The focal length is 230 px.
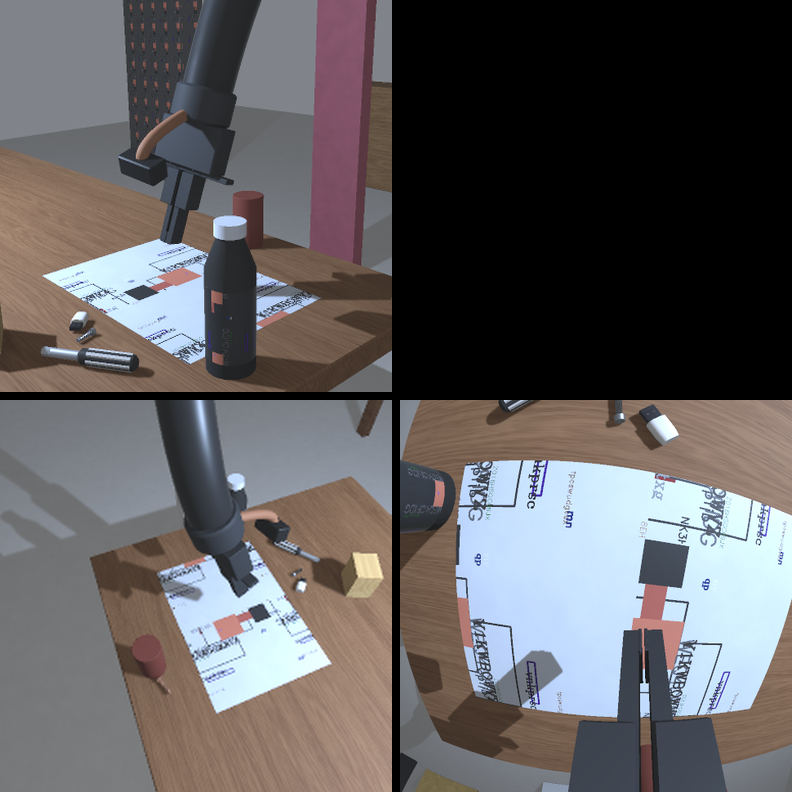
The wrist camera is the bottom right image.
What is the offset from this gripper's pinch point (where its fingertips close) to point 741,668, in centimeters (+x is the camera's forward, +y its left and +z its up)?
(7.3, -11.3, -4.7)

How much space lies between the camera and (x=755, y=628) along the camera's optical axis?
0.165m

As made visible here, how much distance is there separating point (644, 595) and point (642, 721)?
129mm

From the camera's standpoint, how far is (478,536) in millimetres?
156

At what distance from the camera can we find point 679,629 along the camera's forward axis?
168 mm

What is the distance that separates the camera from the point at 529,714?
20.1 cm

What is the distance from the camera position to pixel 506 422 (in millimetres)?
131

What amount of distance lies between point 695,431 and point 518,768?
179.1 cm

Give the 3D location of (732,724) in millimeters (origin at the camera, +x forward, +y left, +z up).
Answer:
(200, -151, -153)

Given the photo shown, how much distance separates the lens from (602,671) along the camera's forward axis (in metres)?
0.182

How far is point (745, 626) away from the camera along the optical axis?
0.165m

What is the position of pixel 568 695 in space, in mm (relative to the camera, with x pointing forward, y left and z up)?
(191, 27, -88)

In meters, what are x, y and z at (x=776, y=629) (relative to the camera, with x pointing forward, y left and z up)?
(0.165, -0.167, -0.032)

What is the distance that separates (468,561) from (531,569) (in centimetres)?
5.6

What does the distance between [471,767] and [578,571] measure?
6.569 feet

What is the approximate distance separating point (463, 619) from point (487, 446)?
13.8 centimetres

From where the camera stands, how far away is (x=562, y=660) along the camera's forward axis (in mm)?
180

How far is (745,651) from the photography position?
0.172 m

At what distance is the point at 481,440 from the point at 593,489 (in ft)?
0.336
